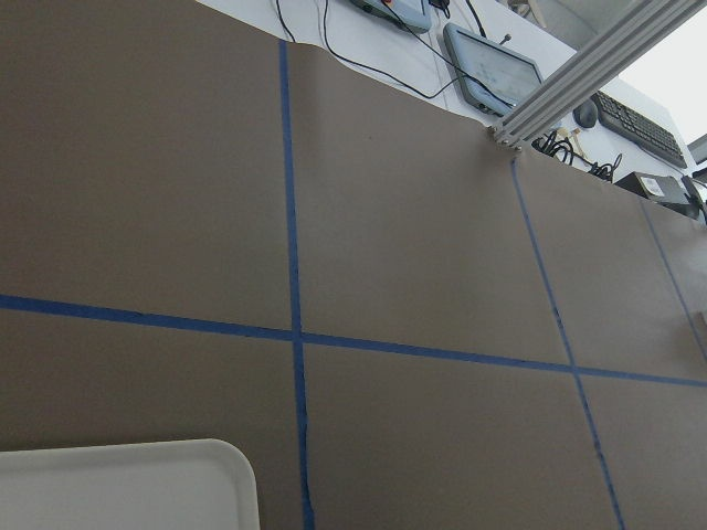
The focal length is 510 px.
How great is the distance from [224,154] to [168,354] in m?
0.218

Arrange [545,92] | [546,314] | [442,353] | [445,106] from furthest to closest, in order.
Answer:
[445,106]
[545,92]
[546,314]
[442,353]

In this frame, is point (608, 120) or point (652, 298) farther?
point (608, 120)

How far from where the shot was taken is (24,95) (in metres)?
0.428

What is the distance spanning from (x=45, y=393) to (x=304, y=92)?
0.434m

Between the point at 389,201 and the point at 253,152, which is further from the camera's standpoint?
the point at 389,201

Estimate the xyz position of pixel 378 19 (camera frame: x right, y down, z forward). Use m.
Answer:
(0.048, -0.490, 1.010)

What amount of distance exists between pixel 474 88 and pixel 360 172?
1.761ft

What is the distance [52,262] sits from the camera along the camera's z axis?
15.06 inches

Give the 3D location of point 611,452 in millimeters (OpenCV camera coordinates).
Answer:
(320, 229, 637)

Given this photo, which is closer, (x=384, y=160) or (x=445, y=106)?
(x=384, y=160)

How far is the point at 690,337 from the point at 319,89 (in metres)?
0.762

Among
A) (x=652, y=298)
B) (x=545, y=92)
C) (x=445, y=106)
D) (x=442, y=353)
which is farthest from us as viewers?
(x=445, y=106)

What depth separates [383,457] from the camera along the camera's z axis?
0.461 meters

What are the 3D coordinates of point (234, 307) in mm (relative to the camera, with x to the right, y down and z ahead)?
(-104, 34, 447)

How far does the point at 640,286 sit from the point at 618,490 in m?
0.394

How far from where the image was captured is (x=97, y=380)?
364 mm

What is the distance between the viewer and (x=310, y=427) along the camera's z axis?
0.436 m

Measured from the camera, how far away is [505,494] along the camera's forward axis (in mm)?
517

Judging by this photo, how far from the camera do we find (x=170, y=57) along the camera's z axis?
534mm

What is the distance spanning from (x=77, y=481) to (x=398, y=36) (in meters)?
0.950

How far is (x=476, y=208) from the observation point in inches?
28.12

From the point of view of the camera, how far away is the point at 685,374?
82.4cm
